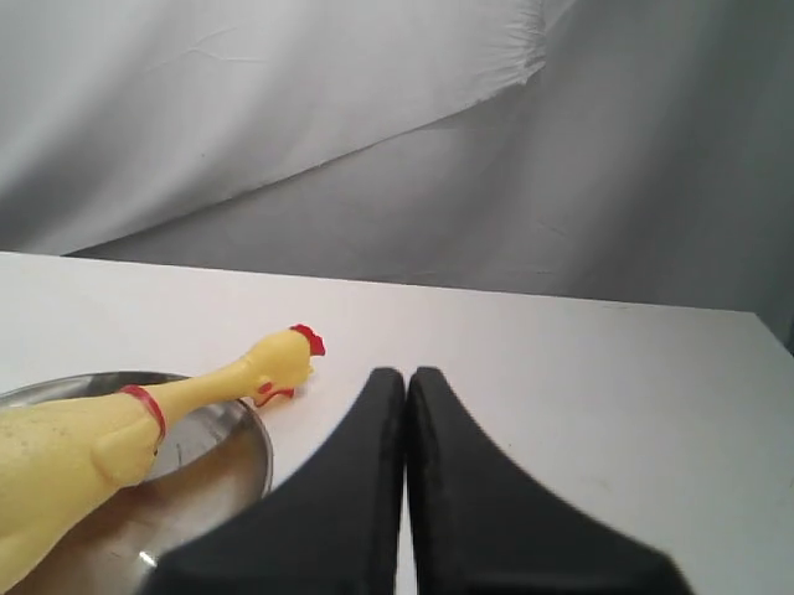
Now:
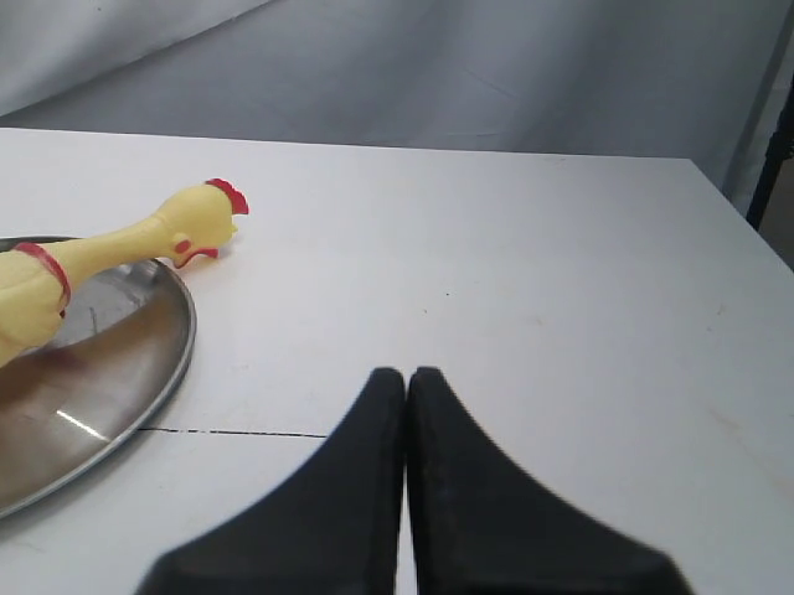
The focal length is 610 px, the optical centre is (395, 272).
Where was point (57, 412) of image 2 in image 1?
[141, 550]
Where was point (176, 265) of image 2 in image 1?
[257, 404]
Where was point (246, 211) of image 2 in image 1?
[322, 352]
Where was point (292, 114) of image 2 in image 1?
[362, 248]
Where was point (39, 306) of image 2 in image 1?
[139, 448]
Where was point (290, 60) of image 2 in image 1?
[365, 201]
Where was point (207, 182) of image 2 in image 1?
[291, 328]
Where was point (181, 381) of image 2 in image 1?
hidden
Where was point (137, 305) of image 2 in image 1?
[218, 442]
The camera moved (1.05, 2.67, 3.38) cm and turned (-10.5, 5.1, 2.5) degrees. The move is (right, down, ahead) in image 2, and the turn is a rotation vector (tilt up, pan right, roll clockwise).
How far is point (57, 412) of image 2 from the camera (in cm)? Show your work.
Match in image 1: (141, 550)
Lens distortion: small
Corrected for the turn = (141, 550) rotated by (10.5, -5.1, -2.5) degrees = (104, 444)
Disparity in x = 104 - 57 = 47 px
Pixels from centre = 104 - 395 = -291 px
Depth = (focal length × move right - pixels from centre × move ahead) / disparity = (610 × 1.05 - (-291) × 3.38) / 47 = (640.5 - (-983.58)) / 47 = 1624.08 / 47 = 34.6 cm
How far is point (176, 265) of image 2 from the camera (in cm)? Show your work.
Match in image 1: (257, 404)
Lens distortion: small
Corrected for the turn = (257, 404) rotated by (10.5, -5.1, -2.5) degrees = (206, 299)
Disparity in y = 299 - 265 = 34 px
Pixels from centre = 299 - 272 = 27 px
Depth = (focal length × move down - pixels from centre × move ahead) / disparity = (610 × 2.67 - 27 × 3.38) / 34 = (1628.7 - 91.26) / 34 = 1537.44 / 34 = 45.2 cm
